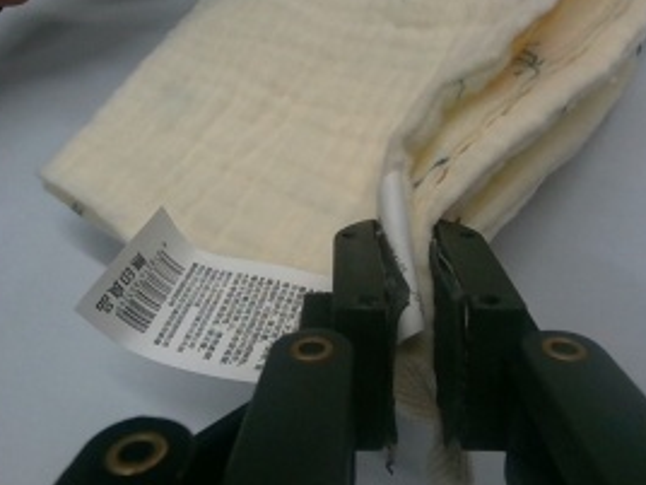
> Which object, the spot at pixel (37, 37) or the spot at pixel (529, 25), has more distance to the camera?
The spot at pixel (37, 37)
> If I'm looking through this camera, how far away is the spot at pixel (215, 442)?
Around 63 mm
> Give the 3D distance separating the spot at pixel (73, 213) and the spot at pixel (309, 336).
Around 158 mm
